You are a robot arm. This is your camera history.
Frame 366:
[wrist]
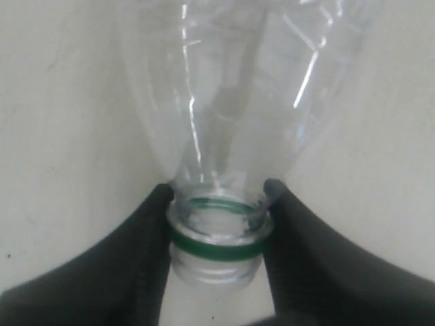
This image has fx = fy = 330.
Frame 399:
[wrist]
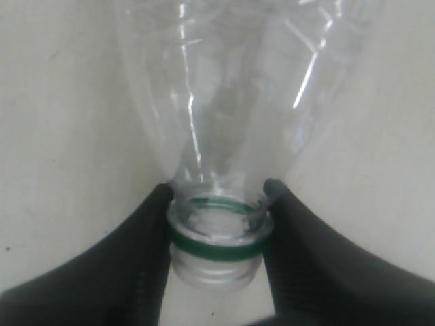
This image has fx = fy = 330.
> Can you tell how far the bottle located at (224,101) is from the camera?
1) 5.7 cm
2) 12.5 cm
2)
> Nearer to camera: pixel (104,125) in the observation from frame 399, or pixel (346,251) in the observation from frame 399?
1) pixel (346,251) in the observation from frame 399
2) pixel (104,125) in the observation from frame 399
1)
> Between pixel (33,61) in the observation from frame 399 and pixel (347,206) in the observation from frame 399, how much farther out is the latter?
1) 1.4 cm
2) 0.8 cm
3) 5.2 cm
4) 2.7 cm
4)
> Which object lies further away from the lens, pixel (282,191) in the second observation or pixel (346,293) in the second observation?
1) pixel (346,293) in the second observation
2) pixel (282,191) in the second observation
2)
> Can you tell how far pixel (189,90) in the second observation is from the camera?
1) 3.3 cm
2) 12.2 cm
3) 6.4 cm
2)
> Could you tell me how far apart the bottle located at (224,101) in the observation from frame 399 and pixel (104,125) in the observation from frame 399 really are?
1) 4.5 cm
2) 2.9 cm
1)
